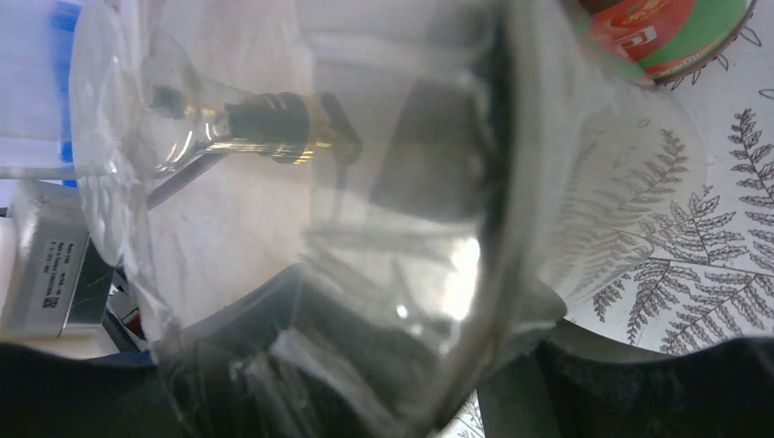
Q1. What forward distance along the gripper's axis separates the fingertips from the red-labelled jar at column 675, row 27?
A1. 48 millimeters

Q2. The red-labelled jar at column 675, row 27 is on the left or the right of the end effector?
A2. right

